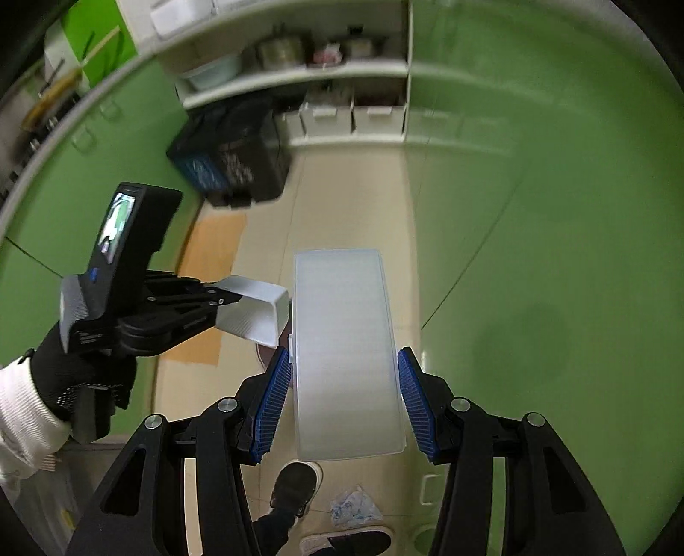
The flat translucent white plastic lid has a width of 1.9 inches.
